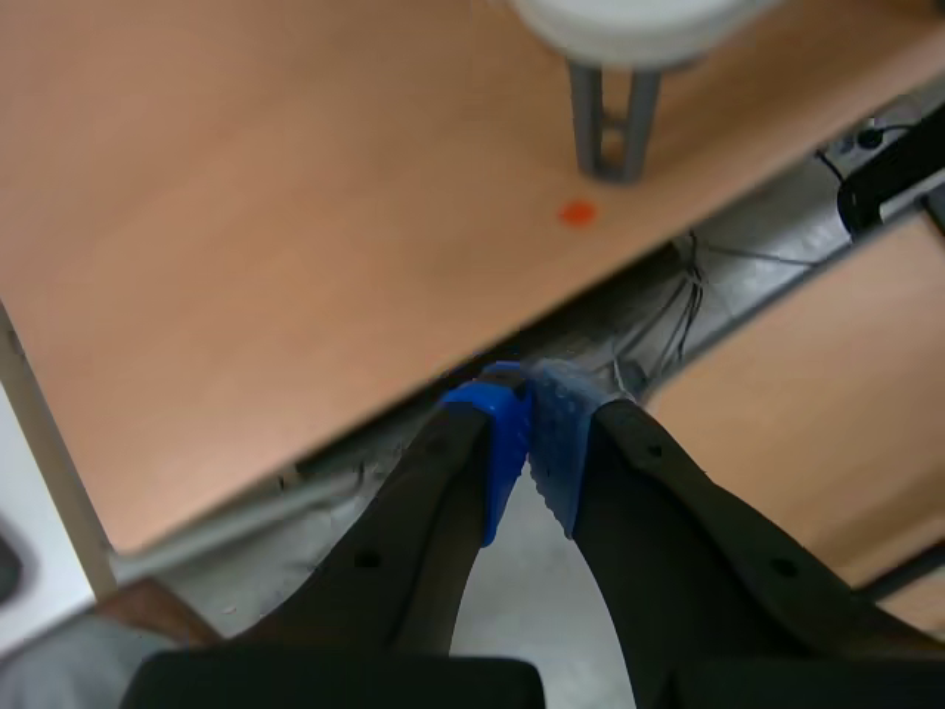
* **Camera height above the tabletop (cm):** 43.9
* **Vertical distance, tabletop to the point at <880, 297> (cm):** 2.5
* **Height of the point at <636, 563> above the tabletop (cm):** 34.6
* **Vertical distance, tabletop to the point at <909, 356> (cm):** 2.5
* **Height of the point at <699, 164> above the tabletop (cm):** 0.0
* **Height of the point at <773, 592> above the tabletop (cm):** 37.1
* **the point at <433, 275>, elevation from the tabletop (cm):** 0.0
